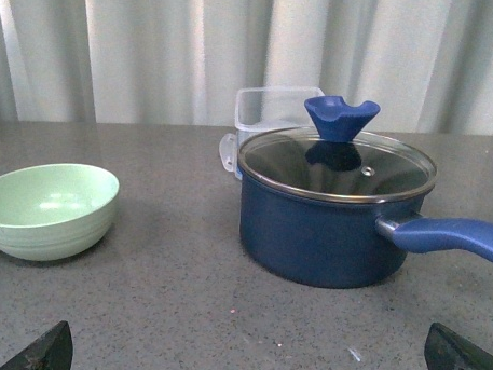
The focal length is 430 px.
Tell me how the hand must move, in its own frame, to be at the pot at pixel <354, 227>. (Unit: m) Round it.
The fingertips will meet the pot at pixel <354, 227> after a gripper-frame move of 0.10 meters right, 0.09 meters down and 0.21 meters forward.
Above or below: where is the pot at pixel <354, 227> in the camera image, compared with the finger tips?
The pot at pixel <354, 227> appears above the finger tips in the camera image.
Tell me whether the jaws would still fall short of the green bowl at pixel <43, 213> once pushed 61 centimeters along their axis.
no
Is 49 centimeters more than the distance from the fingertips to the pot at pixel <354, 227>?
yes
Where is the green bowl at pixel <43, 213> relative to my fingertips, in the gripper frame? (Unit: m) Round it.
The gripper should go 0.18 meters left, 0.14 meters down and 0.33 meters forward.
